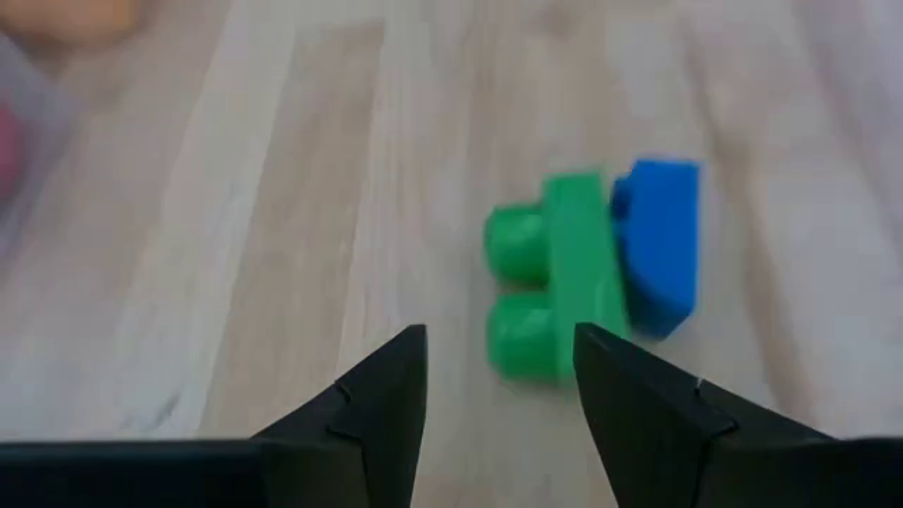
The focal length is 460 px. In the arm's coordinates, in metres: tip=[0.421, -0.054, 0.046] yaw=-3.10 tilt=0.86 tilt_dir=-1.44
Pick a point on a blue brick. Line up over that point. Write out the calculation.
Blue brick: pixel (661, 242)
Where the gripper would land: (500, 375)
Offset right in the picture: about 0.048 m
Offset up in the picture: about 0.030 m
Picture right, in the arm's axes = (cos(yaw), sin(yaw)) = (cos(-3.10), sin(-3.10)) = (-0.999, -0.042)
Picture up, in the arm's axes = (-sin(yaw), cos(yaw)) = (0.042, -0.999)
Move = offset right * picture right + offset up * picture up = 0.048 * (-0.999, -0.042) + 0.030 * (0.042, -0.999) = (-0.047, -0.032) m
Target = tip + move = (0.421, -0.054) + (-0.047, -0.032) = (0.374, -0.086) m
Distance to move = sqrt((-0.047)^2 + (-0.032)^2) = 0.057 m
Lined up before moving (within 0.02 m)? 0.057 >= 0.02, so no
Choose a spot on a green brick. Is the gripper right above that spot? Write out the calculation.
Green brick: pixel (555, 275)
Where the gripper would land: (500, 375)
Offset right in the picture: about 0.017 m
Offset up in the picture: about 0.023 m
Picture right, in the arm's axes = (cos(yaw), sin(yaw)) = (cos(-3.10), sin(-3.10)) = (-0.999, -0.042)
Picture up, in the arm's axes = (-sin(yaw), cos(yaw)) = (0.042, -0.999)
Move = offset right * picture right + offset up * picture up = 0.017 * (-0.999, -0.042) + 0.023 * (0.042, -0.999) = (-0.016, -0.024) m
Target = tip + move = (0.421, -0.054) + (-0.016, -0.024) = (0.405, -0.078) m
Distance to move = sqrt((-0.016)^2 + (-0.024)^2) = 0.029 m
Lined up (within 0.02 m)? 0.029 >= 0.02, so no
